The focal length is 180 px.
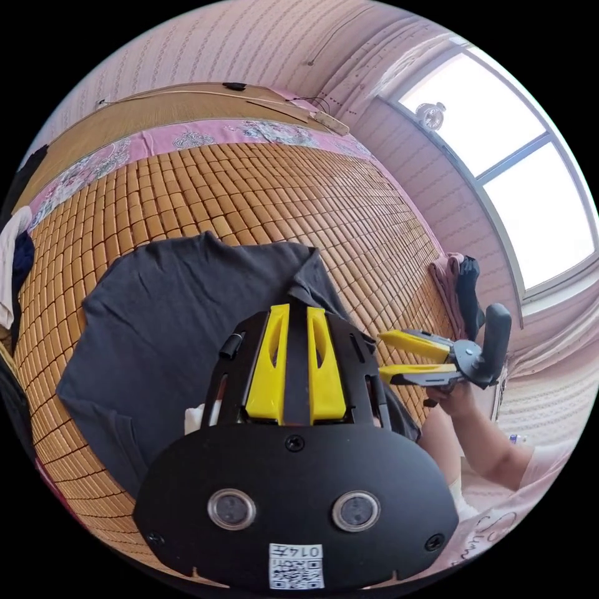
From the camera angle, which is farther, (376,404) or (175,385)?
(175,385)

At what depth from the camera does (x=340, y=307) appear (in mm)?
263

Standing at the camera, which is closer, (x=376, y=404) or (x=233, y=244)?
(x=376, y=404)

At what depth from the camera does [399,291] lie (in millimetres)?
361

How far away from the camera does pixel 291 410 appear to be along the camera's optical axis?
19.3 centimetres

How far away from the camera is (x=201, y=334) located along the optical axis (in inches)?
6.84

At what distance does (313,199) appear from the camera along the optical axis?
0.320 m

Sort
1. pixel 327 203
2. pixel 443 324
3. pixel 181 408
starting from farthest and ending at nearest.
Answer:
pixel 443 324, pixel 327 203, pixel 181 408

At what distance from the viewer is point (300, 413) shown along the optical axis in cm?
19.5

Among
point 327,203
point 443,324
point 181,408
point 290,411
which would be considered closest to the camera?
point 181,408

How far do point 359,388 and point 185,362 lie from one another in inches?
6.88

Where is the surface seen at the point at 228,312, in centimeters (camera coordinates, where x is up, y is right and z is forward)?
(-0.6, -8.4, 19.4)

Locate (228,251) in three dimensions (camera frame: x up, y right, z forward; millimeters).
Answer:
(69, -90, 201)

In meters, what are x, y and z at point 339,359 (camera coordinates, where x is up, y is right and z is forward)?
(-0.025, 0.018, 0.081)

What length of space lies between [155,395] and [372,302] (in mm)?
348

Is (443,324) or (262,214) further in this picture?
(443,324)

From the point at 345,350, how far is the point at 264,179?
1.109 ft

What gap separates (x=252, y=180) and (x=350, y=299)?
0.913 ft

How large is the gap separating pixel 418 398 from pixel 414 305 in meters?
0.218

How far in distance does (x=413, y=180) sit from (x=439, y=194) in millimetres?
201

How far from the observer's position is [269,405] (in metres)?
0.062

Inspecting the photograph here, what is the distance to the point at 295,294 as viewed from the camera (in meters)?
0.224

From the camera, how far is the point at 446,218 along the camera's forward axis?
0.854 m
